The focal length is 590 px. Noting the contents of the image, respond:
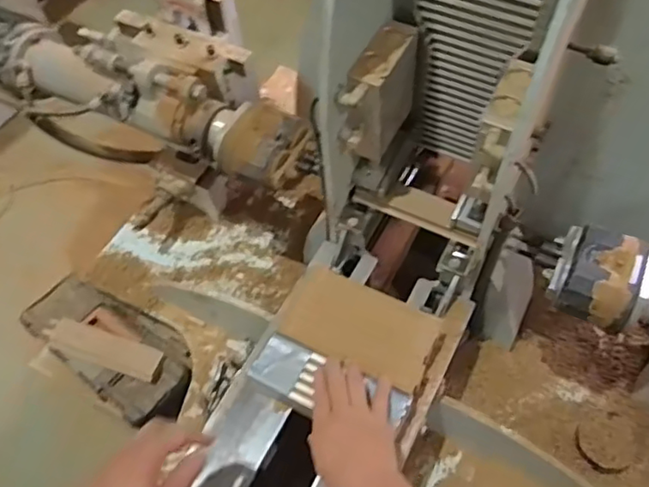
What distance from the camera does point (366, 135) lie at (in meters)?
0.656

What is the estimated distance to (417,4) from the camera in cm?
63.8

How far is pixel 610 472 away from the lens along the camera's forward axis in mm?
767

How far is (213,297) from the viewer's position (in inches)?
33.18

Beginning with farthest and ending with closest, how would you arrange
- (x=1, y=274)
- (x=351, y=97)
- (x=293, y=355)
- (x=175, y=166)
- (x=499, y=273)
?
(x=1, y=274), (x=175, y=166), (x=499, y=273), (x=293, y=355), (x=351, y=97)

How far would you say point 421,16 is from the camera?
25.57 inches

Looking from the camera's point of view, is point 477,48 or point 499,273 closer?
point 477,48

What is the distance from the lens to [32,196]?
5.727 ft

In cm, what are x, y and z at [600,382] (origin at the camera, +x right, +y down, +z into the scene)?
(41.0, 20.7, 85.3)

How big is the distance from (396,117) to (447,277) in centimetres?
21.0

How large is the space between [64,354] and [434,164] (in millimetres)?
659

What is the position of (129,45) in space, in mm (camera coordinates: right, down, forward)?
(-288, -295, 894)

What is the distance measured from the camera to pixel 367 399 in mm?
617

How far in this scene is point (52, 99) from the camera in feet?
3.079

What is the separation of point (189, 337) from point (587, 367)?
609mm

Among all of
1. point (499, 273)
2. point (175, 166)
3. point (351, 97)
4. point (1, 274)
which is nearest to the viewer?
point (351, 97)

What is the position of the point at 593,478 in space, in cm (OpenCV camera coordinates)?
(36.3, 31.7, 77.4)

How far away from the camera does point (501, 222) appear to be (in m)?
0.623

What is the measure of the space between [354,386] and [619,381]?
45.6cm

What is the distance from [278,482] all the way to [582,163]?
1.980 ft

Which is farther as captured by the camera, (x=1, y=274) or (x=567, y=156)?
(x=1, y=274)

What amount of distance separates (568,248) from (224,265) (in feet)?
1.812
